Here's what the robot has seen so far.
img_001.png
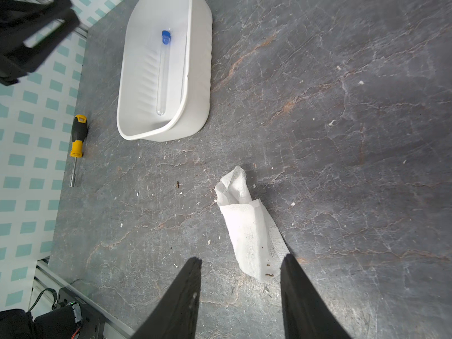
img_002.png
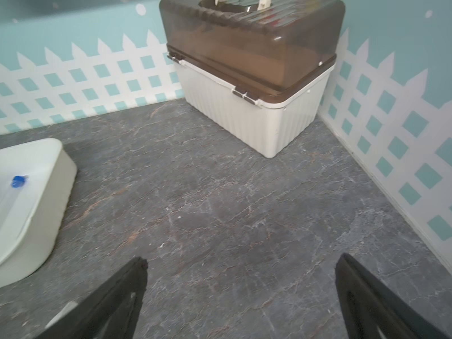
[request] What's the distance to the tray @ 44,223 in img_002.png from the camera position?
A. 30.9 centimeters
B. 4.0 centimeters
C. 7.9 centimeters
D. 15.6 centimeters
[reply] A
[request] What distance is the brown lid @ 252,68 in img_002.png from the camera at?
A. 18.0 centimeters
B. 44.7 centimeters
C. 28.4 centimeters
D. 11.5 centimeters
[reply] C
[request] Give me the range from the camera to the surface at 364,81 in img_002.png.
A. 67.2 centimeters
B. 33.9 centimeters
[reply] B
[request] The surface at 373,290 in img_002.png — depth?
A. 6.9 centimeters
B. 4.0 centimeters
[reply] A
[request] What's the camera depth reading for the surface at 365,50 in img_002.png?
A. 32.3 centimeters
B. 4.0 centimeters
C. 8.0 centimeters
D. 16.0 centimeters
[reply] A
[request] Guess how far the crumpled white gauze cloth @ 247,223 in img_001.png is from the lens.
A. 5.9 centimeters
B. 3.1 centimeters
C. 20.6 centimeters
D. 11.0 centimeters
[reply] C
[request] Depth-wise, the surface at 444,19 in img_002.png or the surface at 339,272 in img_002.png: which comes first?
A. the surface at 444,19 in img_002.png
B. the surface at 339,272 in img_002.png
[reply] B
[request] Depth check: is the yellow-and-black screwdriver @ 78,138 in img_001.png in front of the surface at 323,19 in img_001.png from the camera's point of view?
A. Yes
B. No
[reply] B
